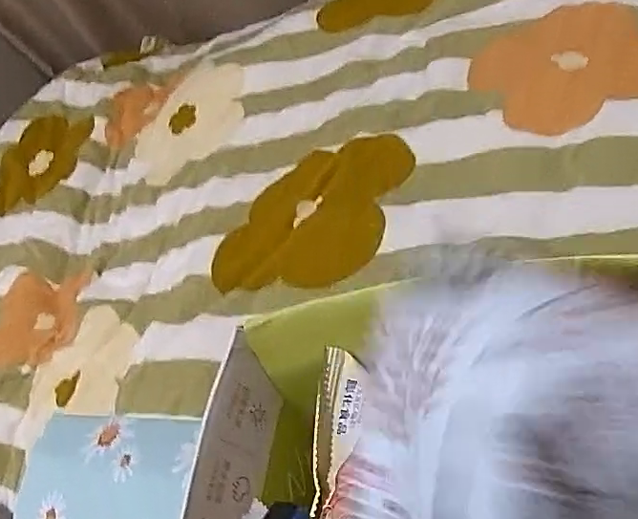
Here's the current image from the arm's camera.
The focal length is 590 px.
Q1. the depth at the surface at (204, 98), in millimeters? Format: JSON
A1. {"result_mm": 1114}

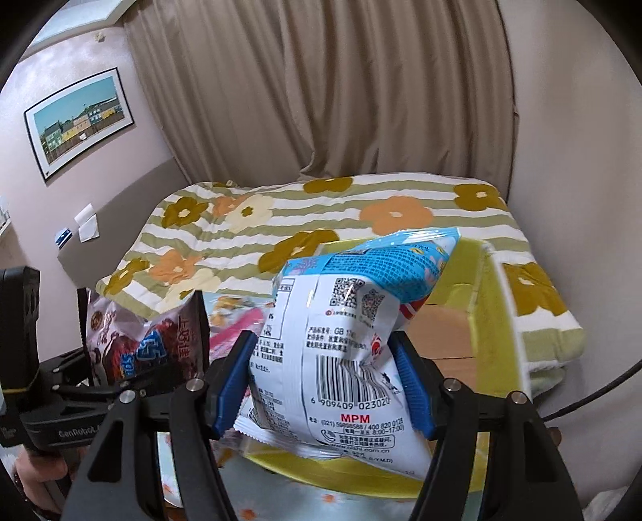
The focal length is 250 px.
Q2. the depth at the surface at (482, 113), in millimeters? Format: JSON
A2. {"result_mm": 832}

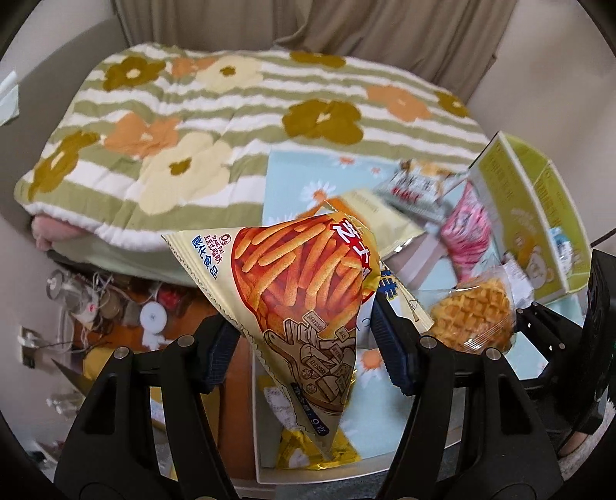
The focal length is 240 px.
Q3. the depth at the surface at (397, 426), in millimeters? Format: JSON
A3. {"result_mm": 190}

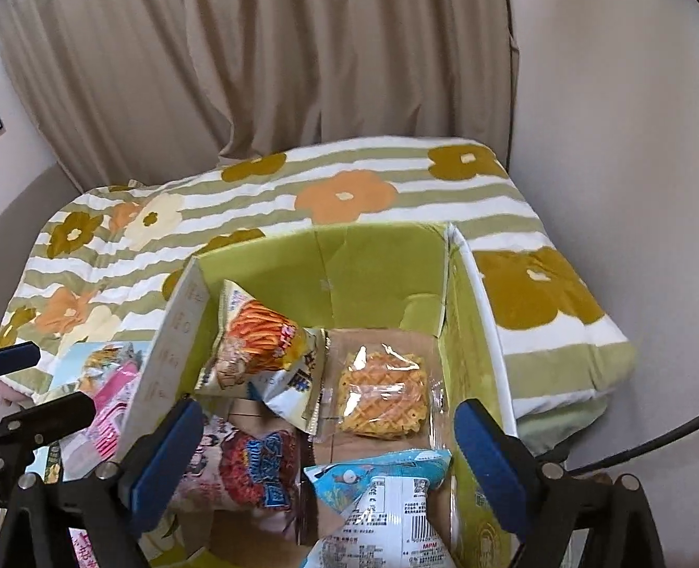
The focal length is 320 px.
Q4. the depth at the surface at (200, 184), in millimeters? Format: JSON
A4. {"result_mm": 1089}

